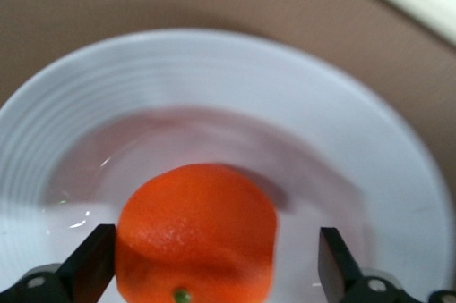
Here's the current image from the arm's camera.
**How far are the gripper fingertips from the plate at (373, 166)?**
About 80 millimetres.

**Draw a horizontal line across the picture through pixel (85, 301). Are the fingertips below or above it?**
Above.

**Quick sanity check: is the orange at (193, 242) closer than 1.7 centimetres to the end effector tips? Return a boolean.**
False

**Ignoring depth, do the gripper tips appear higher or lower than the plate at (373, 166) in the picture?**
Lower.

